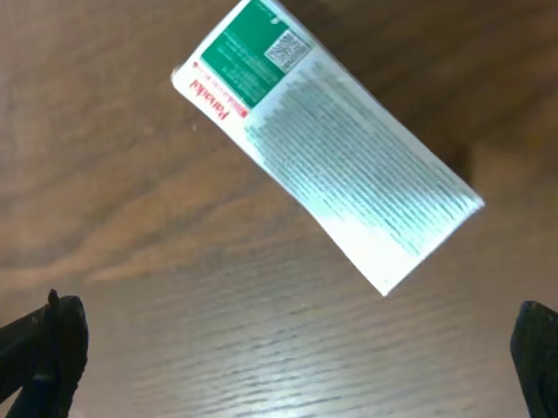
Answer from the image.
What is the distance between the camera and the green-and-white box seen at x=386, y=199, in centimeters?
15.3 cm
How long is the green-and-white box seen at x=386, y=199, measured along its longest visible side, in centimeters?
12.2 cm
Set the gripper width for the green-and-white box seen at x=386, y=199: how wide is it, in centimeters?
4.6 cm
